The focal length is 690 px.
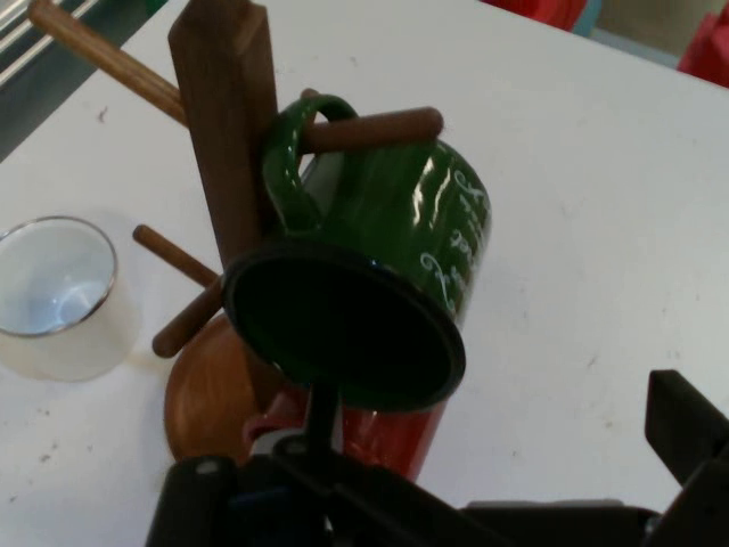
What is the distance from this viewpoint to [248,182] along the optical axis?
9.39 inches

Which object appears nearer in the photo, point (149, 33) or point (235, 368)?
point (235, 368)

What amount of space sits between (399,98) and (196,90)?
444mm

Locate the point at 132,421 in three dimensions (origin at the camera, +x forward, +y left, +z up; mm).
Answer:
(458, 153, -98)

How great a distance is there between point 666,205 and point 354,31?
0.336 meters

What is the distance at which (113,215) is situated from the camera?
0.551m

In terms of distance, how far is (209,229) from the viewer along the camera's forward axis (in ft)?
1.790

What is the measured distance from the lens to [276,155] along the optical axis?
0.725 feet

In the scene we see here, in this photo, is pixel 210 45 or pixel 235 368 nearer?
pixel 210 45

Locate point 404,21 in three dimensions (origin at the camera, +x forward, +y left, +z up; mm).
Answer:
(692, -40, 252)

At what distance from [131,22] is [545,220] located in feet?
1.664

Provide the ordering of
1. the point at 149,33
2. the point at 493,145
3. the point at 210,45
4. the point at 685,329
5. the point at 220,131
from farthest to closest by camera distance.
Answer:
the point at 149,33 > the point at 493,145 > the point at 685,329 > the point at 220,131 > the point at 210,45

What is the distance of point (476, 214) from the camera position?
255mm

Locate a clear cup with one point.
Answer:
(55,299)

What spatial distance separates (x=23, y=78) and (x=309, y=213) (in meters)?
0.531

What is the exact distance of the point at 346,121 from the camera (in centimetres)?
21.6

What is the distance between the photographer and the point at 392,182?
0.236m

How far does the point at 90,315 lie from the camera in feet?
1.372
